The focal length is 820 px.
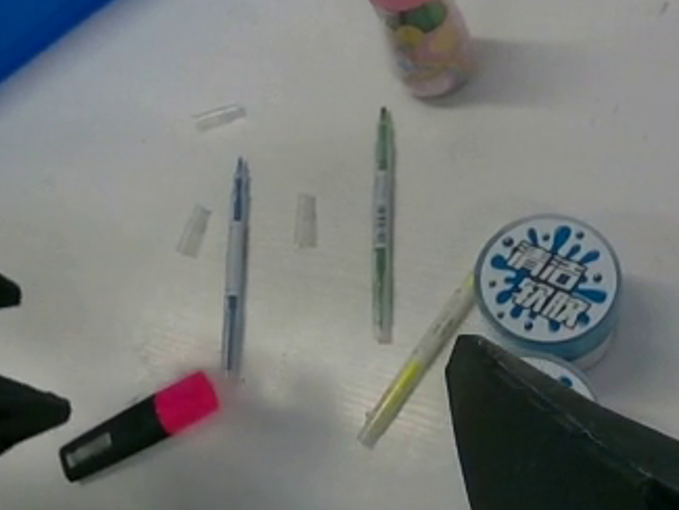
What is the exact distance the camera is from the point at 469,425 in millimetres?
140

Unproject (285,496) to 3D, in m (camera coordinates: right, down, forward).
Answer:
(-0.030, 0.132, 0.450)

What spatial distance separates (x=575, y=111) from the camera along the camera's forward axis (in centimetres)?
47.7

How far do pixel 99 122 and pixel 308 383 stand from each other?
24.8cm

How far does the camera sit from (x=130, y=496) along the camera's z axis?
0.473 m

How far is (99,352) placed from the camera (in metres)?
0.509

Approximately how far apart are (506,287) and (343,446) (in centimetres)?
13.3

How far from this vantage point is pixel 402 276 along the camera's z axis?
18.59 inches

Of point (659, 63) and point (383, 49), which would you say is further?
point (383, 49)

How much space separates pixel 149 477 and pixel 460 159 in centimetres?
26.0

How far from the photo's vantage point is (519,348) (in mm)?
387

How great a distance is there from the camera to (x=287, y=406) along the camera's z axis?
466mm

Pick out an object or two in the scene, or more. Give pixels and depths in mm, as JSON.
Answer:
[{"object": "thin pens", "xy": [385, 222], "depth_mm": 481}]

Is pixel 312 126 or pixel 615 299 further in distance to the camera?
pixel 312 126

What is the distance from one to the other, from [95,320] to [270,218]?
0.435 ft

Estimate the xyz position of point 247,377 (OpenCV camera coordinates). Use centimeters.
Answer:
(-5.4, 7.1, 47.7)

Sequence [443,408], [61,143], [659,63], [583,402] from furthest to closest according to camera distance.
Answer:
[61,143]
[659,63]
[443,408]
[583,402]

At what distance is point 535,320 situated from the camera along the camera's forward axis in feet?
1.235
